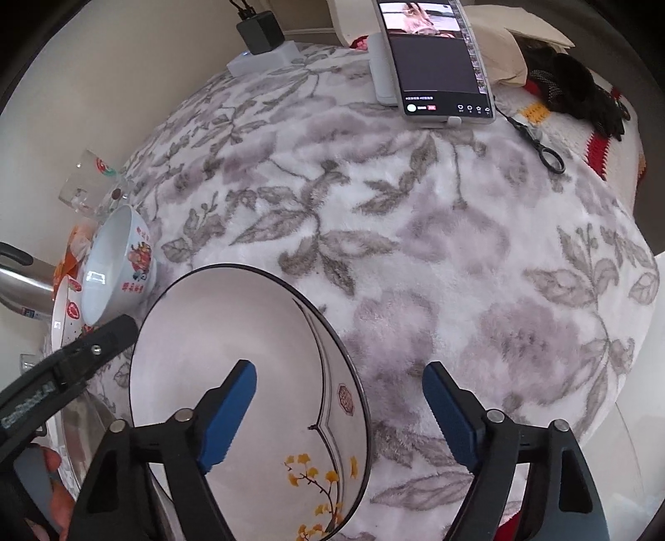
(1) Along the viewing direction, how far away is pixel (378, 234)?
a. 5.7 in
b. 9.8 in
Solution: a. 5.7 in
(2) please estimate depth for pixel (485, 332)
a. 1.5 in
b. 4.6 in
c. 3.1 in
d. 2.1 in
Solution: b. 4.6 in
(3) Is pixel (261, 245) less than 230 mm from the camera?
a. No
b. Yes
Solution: b. Yes
